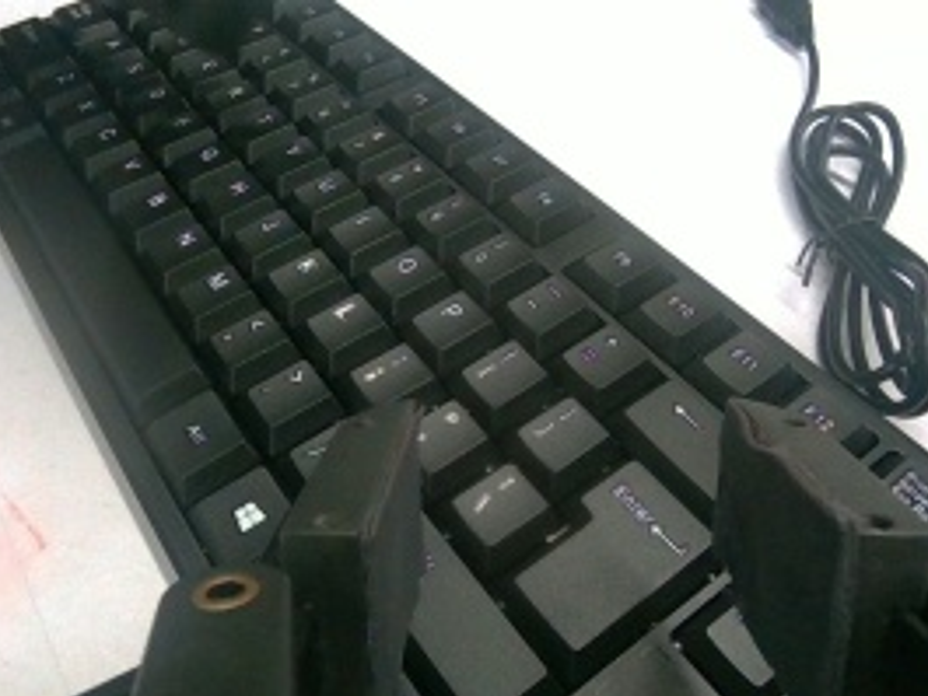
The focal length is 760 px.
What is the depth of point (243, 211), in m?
0.19
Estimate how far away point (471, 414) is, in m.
0.16
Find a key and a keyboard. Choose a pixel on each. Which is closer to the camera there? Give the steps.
Key: at (474, 669), depth ≈ 12.4 cm
Keyboard: at (306, 253), depth ≈ 18.0 cm
Compare the depths: 12.4 < 18.0
Closer to the camera: key
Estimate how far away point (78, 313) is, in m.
0.18
